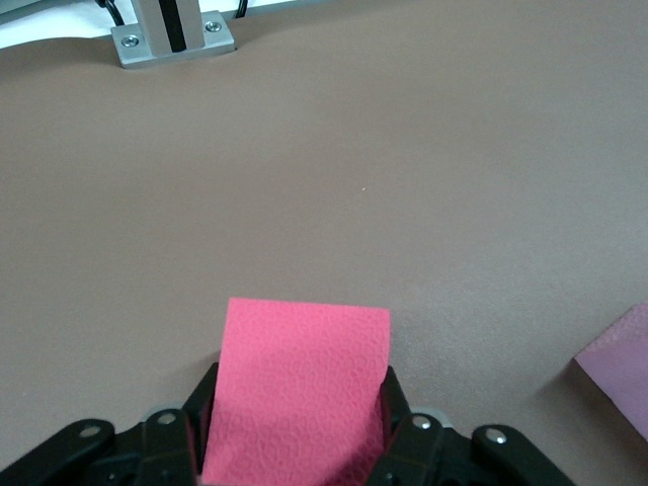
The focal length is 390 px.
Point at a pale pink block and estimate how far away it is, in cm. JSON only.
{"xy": [296, 417], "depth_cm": 13.2}
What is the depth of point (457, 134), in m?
0.274
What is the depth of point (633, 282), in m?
0.232
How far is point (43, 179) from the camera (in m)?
0.223
